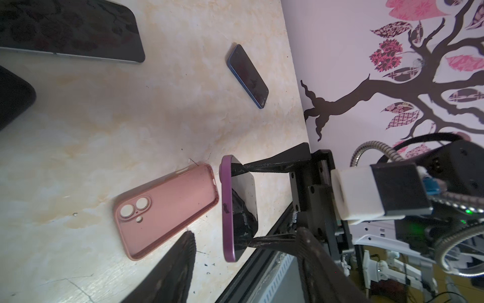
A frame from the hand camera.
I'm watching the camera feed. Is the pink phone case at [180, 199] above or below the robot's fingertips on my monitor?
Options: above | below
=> above
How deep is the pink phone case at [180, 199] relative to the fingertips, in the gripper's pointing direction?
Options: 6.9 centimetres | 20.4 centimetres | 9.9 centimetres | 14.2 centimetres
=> 14.2 centimetres
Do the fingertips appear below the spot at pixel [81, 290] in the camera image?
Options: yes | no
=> no
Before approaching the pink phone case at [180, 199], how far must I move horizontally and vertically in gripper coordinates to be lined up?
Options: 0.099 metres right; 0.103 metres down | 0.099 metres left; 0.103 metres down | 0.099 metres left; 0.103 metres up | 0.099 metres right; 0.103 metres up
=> 0.099 metres left; 0.103 metres down
